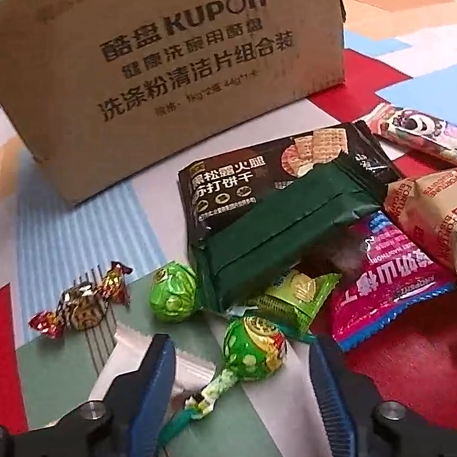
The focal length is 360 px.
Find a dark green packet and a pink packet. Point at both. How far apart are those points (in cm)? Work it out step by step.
Dark green packet: pixel (237, 261), depth ≈ 15.2 cm
Pink packet: pixel (399, 277), depth ≈ 12.9 cm
Gap across the image ≈ 6.3 cm
Depth gap = 15.2 − 12.9 = 2.3 cm
Distance = √(gap across the image² + depth gap²) = √(6.3² + 2.3²) = 6.7 cm
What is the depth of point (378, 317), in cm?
12.5
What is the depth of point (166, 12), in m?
0.165
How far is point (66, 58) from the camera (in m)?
0.159
